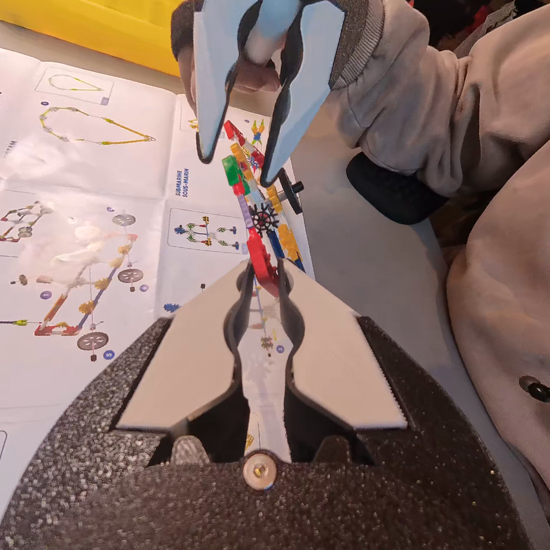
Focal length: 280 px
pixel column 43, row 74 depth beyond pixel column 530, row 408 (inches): 3.4
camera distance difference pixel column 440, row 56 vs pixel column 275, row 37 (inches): 4.3
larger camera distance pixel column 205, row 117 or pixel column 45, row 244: pixel column 45, row 244
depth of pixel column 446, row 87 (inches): 12.0
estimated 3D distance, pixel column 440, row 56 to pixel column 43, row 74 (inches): 16.4
